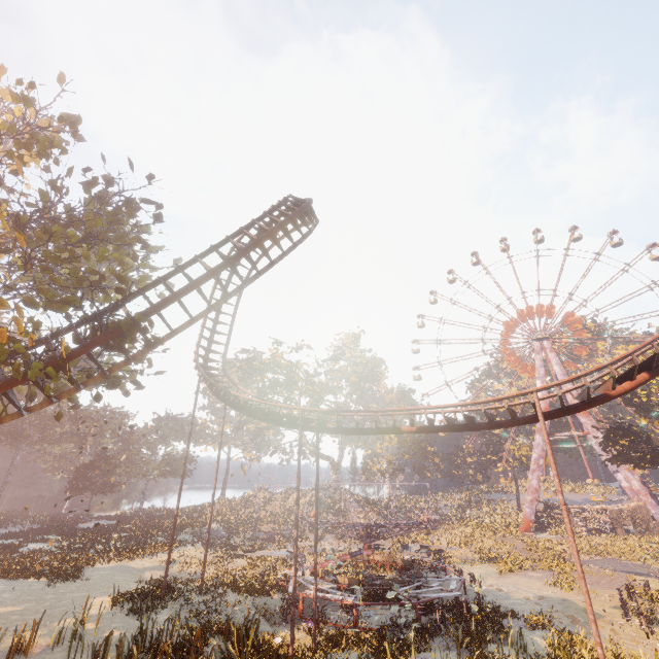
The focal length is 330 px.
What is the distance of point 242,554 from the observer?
2967cm

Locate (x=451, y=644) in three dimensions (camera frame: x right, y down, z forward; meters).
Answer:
(5.37, 13.84, 14.49)

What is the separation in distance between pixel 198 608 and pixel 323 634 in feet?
20.7

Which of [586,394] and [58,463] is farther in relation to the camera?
[58,463]

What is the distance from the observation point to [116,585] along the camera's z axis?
1966 cm

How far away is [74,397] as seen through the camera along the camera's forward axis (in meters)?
14.2

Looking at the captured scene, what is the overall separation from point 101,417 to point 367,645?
73.4m

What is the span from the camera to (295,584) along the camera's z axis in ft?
43.5

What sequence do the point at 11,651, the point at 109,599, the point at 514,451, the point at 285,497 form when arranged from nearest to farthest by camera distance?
the point at 11,651, the point at 109,599, the point at 285,497, the point at 514,451

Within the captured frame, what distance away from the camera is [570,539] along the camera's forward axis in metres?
10.8

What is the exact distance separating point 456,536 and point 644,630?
28171mm

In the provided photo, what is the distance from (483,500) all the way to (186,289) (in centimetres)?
7552

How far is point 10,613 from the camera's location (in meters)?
15.1

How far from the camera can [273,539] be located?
122 ft

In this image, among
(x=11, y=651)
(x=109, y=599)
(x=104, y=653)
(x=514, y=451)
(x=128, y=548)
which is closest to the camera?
(x=104, y=653)

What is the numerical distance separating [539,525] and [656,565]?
16.5 m

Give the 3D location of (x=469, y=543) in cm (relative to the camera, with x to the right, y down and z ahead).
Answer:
(1526, 2336, 3603)

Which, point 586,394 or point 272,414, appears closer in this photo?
point 586,394

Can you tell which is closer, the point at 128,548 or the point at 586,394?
the point at 586,394

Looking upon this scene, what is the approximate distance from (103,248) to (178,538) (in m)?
34.3

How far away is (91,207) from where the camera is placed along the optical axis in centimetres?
1639

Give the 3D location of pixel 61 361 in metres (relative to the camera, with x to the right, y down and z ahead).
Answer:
(-9.13, 1.10, 11.21)

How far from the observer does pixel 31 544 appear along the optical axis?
30453 mm
